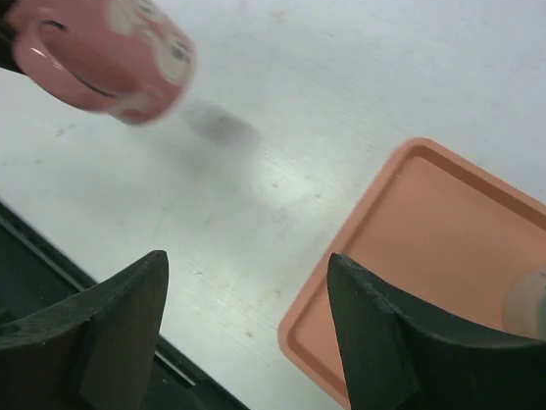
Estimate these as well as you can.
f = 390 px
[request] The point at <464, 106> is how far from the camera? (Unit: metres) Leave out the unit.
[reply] 0.372
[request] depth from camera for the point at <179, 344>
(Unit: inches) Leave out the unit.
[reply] 15.0
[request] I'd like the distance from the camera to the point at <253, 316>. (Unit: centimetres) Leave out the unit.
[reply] 37.3
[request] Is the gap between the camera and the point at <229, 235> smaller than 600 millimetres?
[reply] Yes.
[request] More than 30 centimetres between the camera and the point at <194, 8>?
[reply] Yes.
